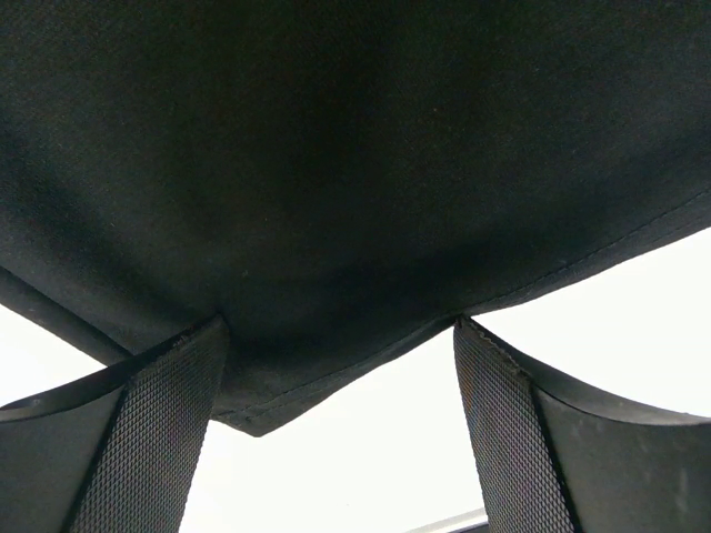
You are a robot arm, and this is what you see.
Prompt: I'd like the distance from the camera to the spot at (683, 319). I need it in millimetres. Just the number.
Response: 161

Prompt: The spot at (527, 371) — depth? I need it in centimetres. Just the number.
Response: 9.3

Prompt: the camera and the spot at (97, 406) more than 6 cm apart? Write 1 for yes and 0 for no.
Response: 1

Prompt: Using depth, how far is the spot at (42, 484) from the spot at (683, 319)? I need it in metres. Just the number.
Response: 0.195

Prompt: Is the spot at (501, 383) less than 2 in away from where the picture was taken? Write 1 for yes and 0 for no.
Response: 0

